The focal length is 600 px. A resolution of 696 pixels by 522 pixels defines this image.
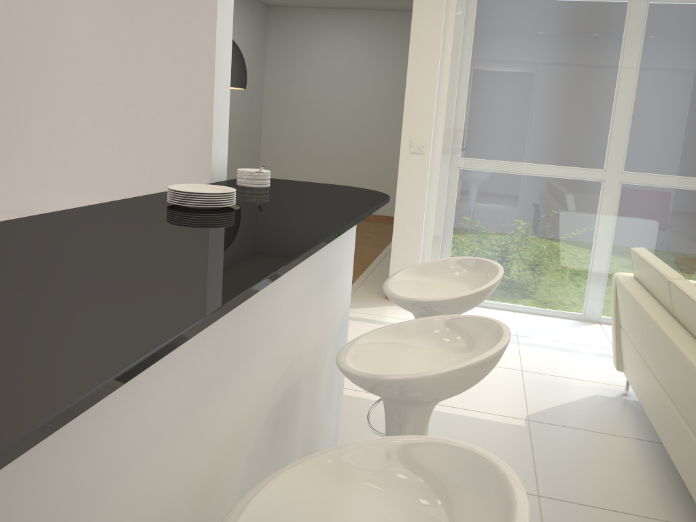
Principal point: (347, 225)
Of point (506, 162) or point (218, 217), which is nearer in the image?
point (218, 217)

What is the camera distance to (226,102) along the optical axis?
101 inches

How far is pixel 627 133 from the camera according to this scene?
188 inches

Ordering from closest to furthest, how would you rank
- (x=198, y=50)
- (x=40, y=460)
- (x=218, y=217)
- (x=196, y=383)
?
(x=40, y=460), (x=196, y=383), (x=218, y=217), (x=198, y=50)

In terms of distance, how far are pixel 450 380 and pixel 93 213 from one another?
1.03 meters

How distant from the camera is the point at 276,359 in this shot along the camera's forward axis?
1.58 metres

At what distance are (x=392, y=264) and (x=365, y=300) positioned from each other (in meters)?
0.39

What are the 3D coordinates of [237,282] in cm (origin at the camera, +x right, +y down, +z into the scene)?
(-19, 10, 106)

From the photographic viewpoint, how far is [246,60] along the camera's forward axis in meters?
8.83

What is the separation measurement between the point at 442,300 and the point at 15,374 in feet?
5.17

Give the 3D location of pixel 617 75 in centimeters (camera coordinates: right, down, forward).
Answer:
(213, -119, 475)

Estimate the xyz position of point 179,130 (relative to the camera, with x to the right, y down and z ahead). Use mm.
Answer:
(-701, -393, 2499)

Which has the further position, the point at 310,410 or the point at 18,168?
the point at 18,168

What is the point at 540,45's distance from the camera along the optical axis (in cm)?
484

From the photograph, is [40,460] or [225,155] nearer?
[40,460]

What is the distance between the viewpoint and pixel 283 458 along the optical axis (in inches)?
68.3

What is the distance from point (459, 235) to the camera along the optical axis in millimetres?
5215

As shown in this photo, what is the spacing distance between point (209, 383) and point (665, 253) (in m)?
4.65

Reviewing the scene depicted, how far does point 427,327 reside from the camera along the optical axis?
1759 mm

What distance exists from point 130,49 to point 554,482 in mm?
2613

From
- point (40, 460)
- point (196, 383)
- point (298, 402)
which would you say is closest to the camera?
point (40, 460)

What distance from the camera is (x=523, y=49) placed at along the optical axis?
4.87 metres

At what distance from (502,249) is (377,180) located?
4.45m
